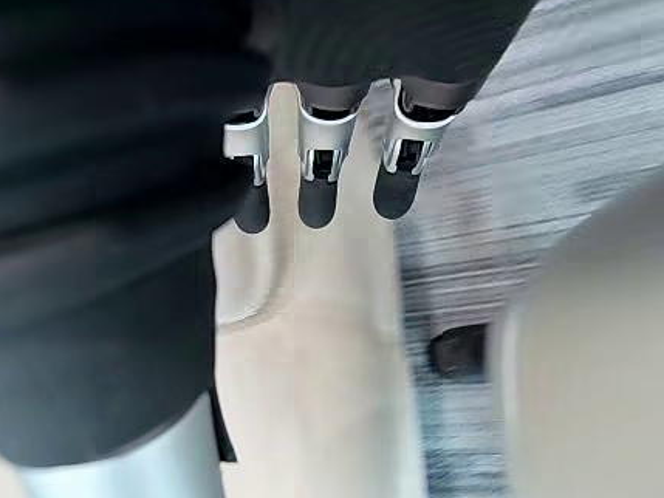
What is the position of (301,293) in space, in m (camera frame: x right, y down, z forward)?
(-0.019, 0.027, 0.279)

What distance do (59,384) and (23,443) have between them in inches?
0.48

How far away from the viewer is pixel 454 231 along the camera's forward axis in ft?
2.013

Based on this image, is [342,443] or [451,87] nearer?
[451,87]

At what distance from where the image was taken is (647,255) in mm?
147

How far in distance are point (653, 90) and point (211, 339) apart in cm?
61.3

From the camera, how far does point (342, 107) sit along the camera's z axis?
13.8cm

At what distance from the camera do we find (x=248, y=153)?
0.135 m

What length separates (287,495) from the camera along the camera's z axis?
250 mm

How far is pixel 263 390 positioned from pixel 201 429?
0.621ft

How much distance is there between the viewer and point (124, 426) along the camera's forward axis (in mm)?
62

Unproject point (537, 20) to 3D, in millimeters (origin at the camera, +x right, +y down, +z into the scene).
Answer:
(242, -271, 589)

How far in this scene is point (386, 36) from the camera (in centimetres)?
7.9

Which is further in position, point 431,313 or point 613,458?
point 431,313

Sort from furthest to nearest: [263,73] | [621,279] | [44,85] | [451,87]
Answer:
[621,279] → [451,87] → [263,73] → [44,85]

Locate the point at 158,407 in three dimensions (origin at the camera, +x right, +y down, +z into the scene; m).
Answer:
(-0.025, 0.023, 0.064)

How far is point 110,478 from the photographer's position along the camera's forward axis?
0.063 meters

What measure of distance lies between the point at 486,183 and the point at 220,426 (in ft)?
1.892

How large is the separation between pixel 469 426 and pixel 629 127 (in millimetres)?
373

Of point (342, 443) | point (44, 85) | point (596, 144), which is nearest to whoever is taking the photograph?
point (44, 85)

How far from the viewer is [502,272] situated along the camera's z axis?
1.932 feet

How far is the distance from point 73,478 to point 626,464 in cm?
14.0
